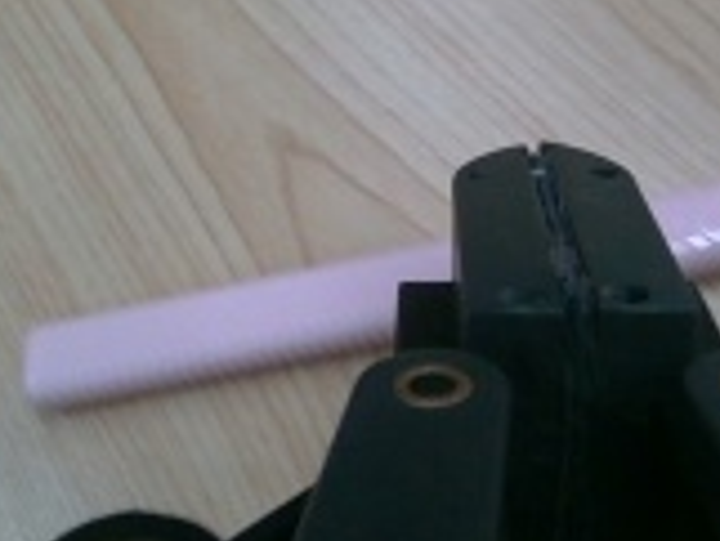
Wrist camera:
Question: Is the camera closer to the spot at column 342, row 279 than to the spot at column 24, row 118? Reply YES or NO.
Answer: YES

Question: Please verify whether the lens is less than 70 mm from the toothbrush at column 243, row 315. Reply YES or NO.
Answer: NO

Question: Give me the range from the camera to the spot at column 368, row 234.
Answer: around 148 mm

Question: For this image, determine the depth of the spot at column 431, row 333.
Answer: around 86 mm

